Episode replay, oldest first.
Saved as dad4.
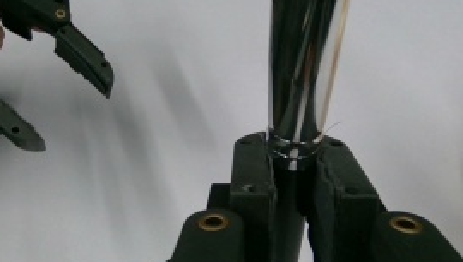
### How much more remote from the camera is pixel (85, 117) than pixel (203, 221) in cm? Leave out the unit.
25.2

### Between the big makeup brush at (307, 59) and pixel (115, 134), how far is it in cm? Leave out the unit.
25.5

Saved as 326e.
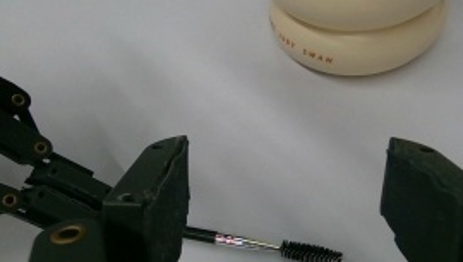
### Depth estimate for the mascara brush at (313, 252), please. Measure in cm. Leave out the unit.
16.0

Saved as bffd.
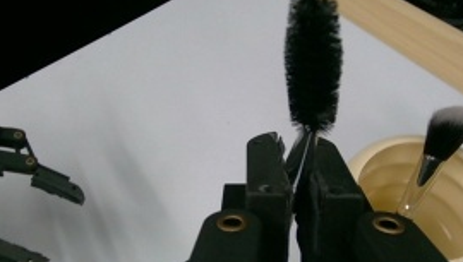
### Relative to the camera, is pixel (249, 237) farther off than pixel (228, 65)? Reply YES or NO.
NO

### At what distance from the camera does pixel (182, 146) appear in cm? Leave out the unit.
40.2

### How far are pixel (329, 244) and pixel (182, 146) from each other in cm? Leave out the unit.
33.7

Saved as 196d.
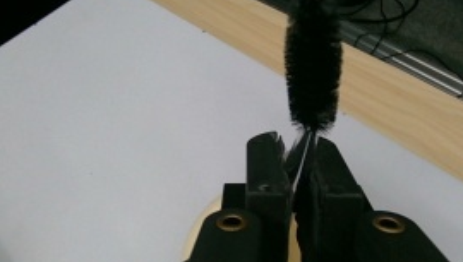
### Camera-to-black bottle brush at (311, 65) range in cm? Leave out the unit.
8.0

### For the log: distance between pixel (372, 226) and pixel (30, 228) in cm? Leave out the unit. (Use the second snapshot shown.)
17.6

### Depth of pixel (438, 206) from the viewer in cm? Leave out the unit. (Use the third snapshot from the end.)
7.3

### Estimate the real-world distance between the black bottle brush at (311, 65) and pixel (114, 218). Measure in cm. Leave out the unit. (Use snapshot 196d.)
29.6

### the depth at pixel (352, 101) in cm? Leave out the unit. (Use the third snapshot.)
38.6

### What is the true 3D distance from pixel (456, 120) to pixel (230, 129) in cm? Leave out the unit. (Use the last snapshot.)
22.3

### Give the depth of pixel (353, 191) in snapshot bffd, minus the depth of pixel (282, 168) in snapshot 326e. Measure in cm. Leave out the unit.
-11.6

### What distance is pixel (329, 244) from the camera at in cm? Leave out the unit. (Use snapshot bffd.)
7.3

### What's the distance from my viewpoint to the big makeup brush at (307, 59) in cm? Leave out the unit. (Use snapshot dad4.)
7.3

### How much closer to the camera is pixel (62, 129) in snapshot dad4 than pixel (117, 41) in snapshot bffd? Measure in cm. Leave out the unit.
20.8

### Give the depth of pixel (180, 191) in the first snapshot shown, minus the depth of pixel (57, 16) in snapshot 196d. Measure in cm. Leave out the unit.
-24.6

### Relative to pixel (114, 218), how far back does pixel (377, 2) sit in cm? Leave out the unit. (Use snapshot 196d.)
107.4

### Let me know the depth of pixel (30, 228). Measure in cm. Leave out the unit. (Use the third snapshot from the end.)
20.4

